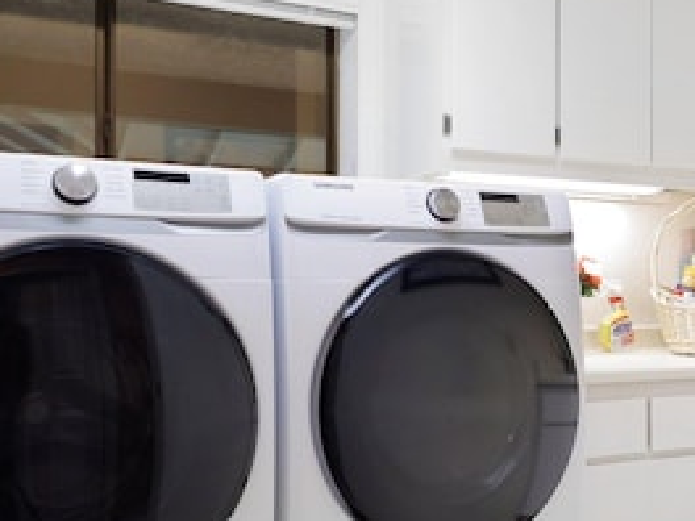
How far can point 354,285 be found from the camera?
1.38 m

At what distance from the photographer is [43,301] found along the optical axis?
1123mm

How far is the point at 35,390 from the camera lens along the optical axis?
110 cm

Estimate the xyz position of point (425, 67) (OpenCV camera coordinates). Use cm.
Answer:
(22, -56, 232)

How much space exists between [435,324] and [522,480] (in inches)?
14.4

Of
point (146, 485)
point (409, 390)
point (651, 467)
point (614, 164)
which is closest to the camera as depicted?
point (146, 485)

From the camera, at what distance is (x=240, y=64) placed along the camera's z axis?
95.0 inches

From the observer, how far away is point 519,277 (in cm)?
155

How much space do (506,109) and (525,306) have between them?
0.96 m

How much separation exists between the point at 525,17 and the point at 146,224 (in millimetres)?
1567

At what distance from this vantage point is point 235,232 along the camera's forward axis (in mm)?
1303

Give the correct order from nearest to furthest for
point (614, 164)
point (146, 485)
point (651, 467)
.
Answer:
point (146, 485)
point (651, 467)
point (614, 164)

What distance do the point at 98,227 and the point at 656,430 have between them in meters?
1.56

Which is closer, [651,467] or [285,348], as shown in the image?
[285,348]

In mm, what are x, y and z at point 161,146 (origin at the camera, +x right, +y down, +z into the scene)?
(-551, -332, 2221)

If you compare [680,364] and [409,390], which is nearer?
[409,390]

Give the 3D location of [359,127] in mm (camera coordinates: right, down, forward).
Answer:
(26, -416, 2473)

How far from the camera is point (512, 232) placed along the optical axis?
5.14 feet

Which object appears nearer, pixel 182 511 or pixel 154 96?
pixel 182 511

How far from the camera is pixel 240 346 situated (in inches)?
50.2

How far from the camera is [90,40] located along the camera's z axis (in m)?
2.14

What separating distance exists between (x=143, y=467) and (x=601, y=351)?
1.91 metres

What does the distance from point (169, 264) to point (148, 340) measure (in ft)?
0.43
